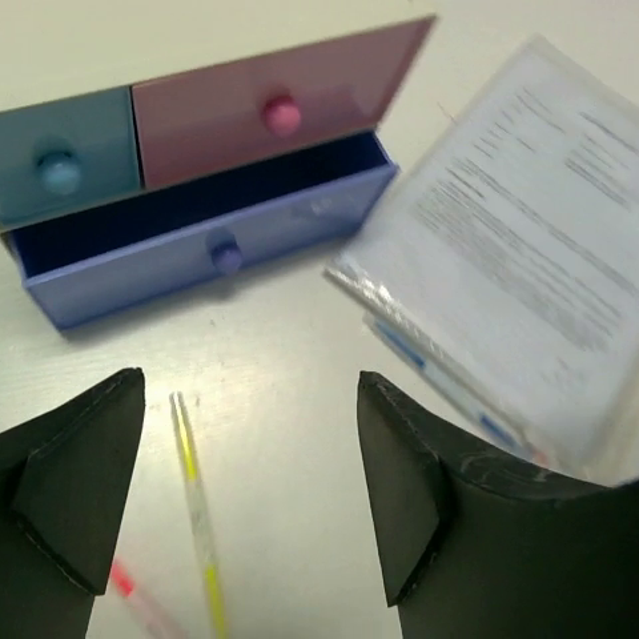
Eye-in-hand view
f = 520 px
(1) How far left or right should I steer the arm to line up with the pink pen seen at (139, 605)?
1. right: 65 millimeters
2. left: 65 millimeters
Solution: 2
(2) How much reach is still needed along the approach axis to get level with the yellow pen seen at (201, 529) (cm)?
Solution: 1.8 centimeters
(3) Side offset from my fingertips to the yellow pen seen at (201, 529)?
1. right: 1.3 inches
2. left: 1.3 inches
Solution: 2
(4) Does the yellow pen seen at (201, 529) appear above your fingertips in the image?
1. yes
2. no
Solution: 2
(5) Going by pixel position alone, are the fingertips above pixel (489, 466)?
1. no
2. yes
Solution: 2
